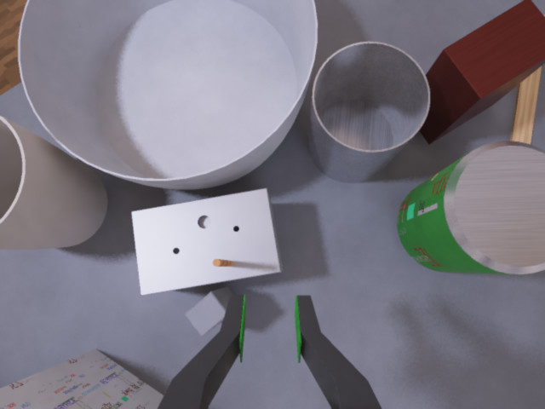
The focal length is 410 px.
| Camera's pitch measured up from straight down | 9 degrees |
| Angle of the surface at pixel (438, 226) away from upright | 0 degrees |
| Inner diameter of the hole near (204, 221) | 0.4 inches |
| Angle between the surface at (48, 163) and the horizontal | 89 degrees |
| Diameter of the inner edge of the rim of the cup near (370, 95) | 2.7 inches |
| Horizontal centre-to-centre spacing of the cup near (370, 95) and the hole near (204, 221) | 5.1 inches |
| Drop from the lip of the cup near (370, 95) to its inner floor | 3.4 inches |
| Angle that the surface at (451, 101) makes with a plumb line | 0 degrees |
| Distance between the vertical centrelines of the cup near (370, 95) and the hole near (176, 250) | 6.1 inches |
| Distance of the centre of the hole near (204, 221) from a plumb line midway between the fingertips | 2.6 inches |
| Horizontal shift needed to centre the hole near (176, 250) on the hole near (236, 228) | 1.6 inches |
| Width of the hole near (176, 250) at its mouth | 0.2 inches |
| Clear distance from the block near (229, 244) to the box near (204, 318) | 0.2 inches |
